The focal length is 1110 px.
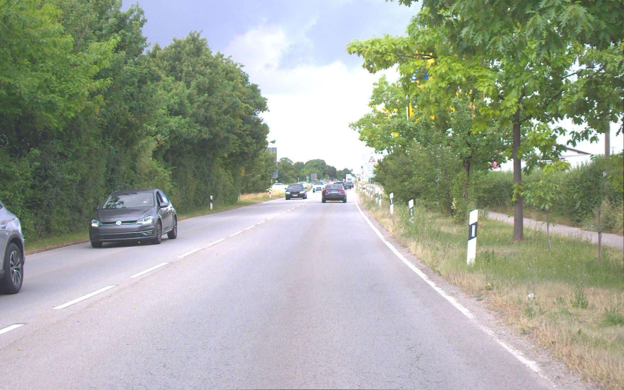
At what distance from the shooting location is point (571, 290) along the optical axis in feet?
45.6

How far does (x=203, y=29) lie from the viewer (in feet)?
197

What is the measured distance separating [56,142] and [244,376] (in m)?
25.5

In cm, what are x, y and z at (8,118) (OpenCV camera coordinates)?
(-893, -215, 3299)

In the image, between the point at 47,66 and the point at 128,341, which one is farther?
the point at 47,66

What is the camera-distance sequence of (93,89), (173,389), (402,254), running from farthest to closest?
(93,89) → (402,254) → (173,389)

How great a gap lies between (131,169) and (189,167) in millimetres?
15489

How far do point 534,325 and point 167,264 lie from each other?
9889 mm

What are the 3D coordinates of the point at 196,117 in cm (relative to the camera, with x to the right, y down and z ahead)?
(-538, -346, 5279)

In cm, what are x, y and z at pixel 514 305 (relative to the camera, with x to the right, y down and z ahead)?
(234, 129, 1271)

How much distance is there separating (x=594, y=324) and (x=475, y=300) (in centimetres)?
308

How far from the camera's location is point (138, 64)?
37.2 m

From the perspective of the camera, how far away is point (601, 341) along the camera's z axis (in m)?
9.44

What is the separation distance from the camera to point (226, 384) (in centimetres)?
812

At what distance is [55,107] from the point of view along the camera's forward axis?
95.8 ft

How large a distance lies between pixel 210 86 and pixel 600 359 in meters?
50.6

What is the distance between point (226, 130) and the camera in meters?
60.9

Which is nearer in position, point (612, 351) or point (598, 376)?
point (598, 376)

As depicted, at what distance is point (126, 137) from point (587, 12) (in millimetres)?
32218

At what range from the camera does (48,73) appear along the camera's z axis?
28692 mm

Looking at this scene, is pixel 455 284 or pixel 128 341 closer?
pixel 128 341

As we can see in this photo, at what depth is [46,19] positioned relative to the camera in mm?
26843

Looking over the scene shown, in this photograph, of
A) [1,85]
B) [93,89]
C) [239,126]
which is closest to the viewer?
[1,85]
